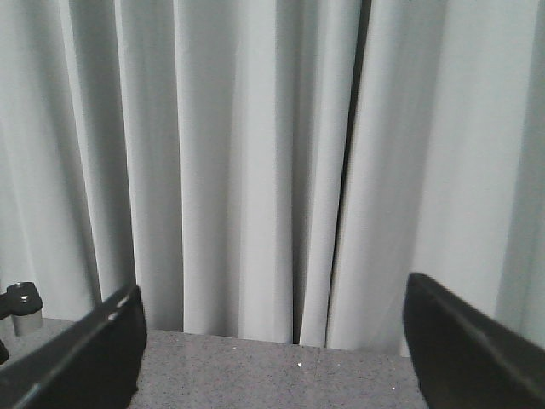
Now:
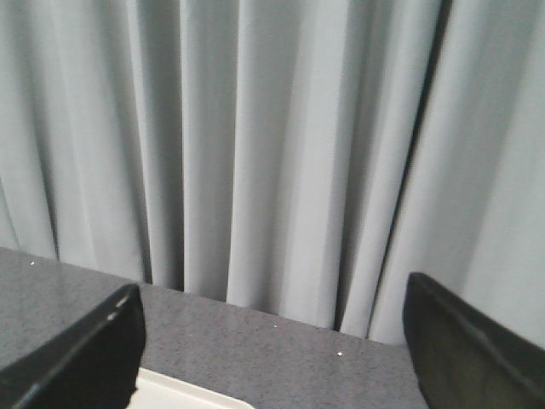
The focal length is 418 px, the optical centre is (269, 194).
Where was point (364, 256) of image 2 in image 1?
[313, 263]
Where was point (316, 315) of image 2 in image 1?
[274, 331]
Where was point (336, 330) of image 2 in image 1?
[295, 343]
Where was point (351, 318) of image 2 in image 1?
[308, 328]
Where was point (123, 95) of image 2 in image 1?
[59, 132]
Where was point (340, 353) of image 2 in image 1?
[300, 364]
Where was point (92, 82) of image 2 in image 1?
[26, 121]
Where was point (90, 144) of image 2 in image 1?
[28, 183]
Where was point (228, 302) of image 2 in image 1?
[185, 332]
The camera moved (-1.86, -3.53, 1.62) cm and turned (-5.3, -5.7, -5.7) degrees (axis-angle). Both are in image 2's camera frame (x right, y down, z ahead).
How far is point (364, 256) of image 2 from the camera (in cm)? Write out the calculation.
Match in image 1: (313, 263)
Lens distortion: small
Without the rotation = (313, 263) rotated by (5.3, 5.7, 5.7) degrees = (350, 231)
Disparity in y = 231 − 256 = -25 px
Pixels from centre = 231 − 194 = 37 px
Depth = (focal length × move down − pixels from centre × move ahead) / disparity = (418 × (-3.53) − 37 × 1.62) / (-25) = (-1475.54 − 59.94) / (-25) = -1535.48 / (-25) = 61.4 cm
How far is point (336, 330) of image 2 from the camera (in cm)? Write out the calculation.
Match in image 1: (295, 343)
Lens distortion: small
Without the rotation = (295, 343) rotated by (5.3, 5.7, 5.7) degrees = (323, 306)
Disparity in y = 306 − 330 = -24 px
Pixels from centre = 306 − 194 = 112 px
Depth = (focal length × move down − pixels from centre × move ahead) / disparity = (418 × (-3.53) − 112 × 1.62) / (-24) = (-1475.54 − 181.44) / (-24) = -1656.98 / (-24) = 69.0 cm
